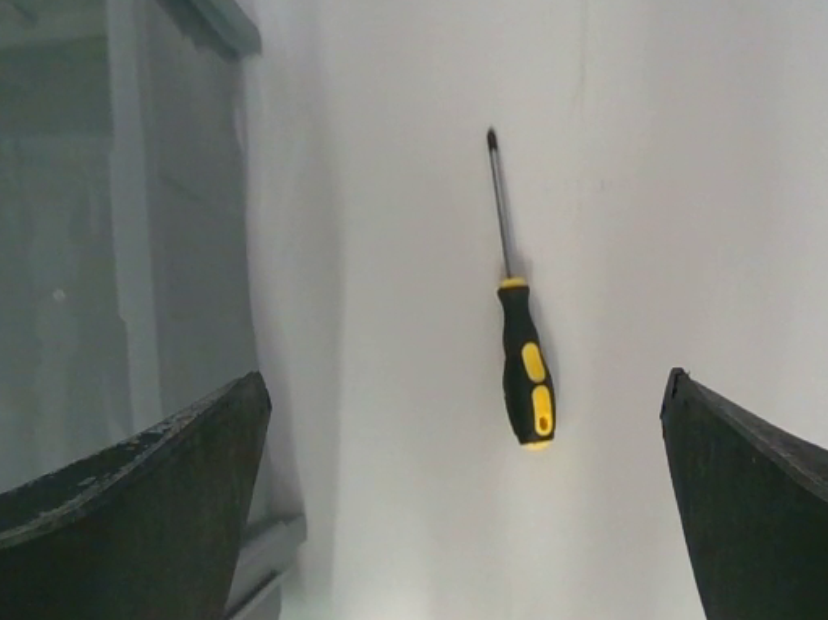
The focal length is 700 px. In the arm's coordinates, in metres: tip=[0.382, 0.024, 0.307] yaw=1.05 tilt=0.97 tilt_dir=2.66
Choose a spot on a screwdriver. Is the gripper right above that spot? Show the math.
Screwdriver: at (520, 334)
Going straight down, the gripper lands at: (496, 372)
Offset right in the image ≈ 0.015 m
Offset up in the image ≈ 0.024 m
Image right, in the arm's axes = (cos(yaw), sin(yaw)) = (cos(1.05), sin(1.05)) = (0.498, 0.867)
Image up, in the arm's axes = (-sin(yaw), cos(yaw)) = (-0.867, 0.498)
Move = offset right · image right + offset up · image up = 0.015 · (0.498, 0.867) + 0.024 · (-0.867, 0.498) = (-0.013, 0.025) m
New position = tip + move = (0.382, 0.024) + (-0.013, 0.025) = (0.369, 0.049) m
Distance to move = √((-0.013)² + 0.025²) = 0.028 m
Lined up (within 0.02 m)? 0.028 ≥ 0.02, so no
